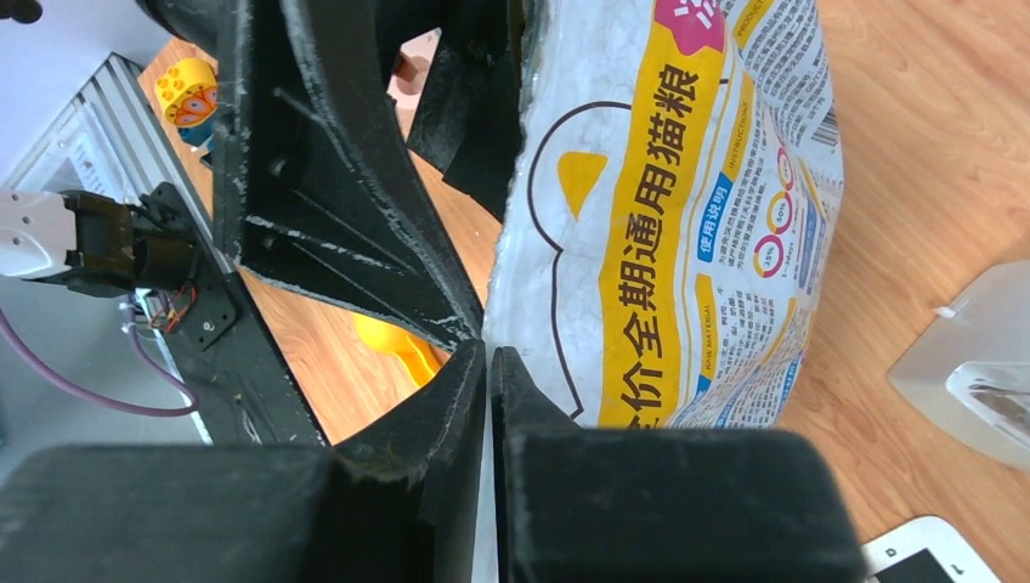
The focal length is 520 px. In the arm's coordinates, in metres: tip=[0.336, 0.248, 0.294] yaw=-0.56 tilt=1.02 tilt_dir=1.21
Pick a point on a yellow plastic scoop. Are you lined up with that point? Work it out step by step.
Yellow plastic scoop: pixel (388, 339)
Going straight down, the gripper lands at: (617, 348)
Error right in the picture ≈ -0.188 m
Error up in the picture ≈ 0.008 m
Picture right, in the arm's axes = (cos(yaw), sin(yaw)) = (cos(-0.56), sin(-0.56)) = (0.847, -0.531)
Picture up, in the arm's axes = (-sin(yaw), cos(yaw)) = (0.531, 0.847)
Move = error right × picture right + error up × picture up = -0.188 × (0.847, -0.531) + 0.008 × (0.531, 0.847) = (-0.155, 0.107) m
Target = tip + move = (0.336, 0.248) + (-0.155, 0.107) = (0.181, 0.355) m
Distance to move = √((-0.155)² + 0.107²) = 0.188 m
Lined up (within 0.02 m)? 0.188 ≥ 0.02, so no
